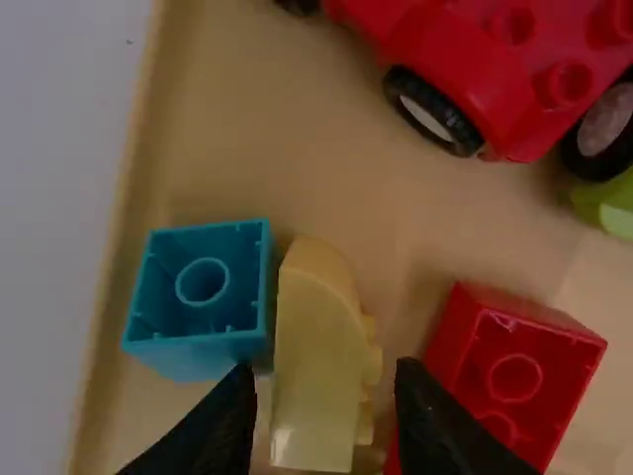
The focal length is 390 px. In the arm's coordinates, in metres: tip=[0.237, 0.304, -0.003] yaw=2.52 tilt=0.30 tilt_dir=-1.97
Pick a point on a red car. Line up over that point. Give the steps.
Red car: at (485, 69)
Going straight down, the gripper lands at: (326, 381)
Offset right in the picture ≈ 0.031 m
Offset up in the picture ≈ 0.070 m
Picture right, in the arm's axes = (cos(yaw), sin(yaw)) = (cos(2.52), sin(2.52)) = (-0.813, 0.582)
Picture up, in the arm's axes = (-sin(yaw), cos(yaw)) = (-0.582, -0.813)
Move = offset right * picture right + offset up * picture up = 0.031 * (-0.813, 0.582) + 0.070 * (-0.582, -0.813) = (-0.066, -0.039) m
New position = tip + move = (0.237, 0.304) + (-0.066, -0.039) = (0.171, 0.265) m
Length of the move = sqrt((-0.066)^2 + (-0.039)^2) = 0.077 m
Lined up before moving (within 0.02 m)? 0.077 >= 0.02, so no
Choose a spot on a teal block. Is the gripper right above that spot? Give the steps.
Teal block: at (203, 282)
Going straight down, the gripper lands at: (326, 381)
Offset right in the picture ≈ -0.029 m
Offset up in the picture ≈ 0.026 m
Picture right, in the arm's axes = (cos(yaw), sin(yaw)) = (cos(2.52), sin(2.52)) = (-0.813, 0.582)
Picture up, in the arm's axes = (-sin(yaw), cos(yaw)) = (-0.582, -0.813)
Move = offset right * picture right + offset up * picture up = -0.029 * (-0.813, 0.582) + 0.026 * (-0.582, -0.813) = (0.008, -0.038) m
New position = tip + move = (0.237, 0.304) + (0.008, -0.038) = (0.245, 0.266) m
Length of the move = sqrt(0.008^2 + (-0.038)^2) = 0.039 m
Lined up (within 0.02 m)? 0.039 >= 0.02, so no
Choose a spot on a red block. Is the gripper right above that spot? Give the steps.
Red block: at (514, 367)
Going straight down, the gripper lands at: (326, 381)
Offset right in the picture ≈ 0.047 m
Offset up in the picture ≈ 0.003 m
Picture right, in the arm's axes = (cos(yaw), sin(yaw)) = (cos(2.52), sin(2.52)) = (-0.813, 0.582)
Picture up, in the arm's axes = (-sin(yaw), cos(yaw)) = (-0.582, -0.813)
Move = offset right * picture right + offset up * picture up = 0.047 * (-0.813, 0.582) + 0.003 * (-0.582, -0.813) = (-0.040, 0.025) m
New position = tip + move = (0.237, 0.304) + (-0.040, 0.025) = (0.197, 0.329) m
Length of the move = sqrt((-0.040)^2 + 0.025^2) = 0.047 m
Lined up (within 0.02 m)? 0.047 >= 0.02, so no
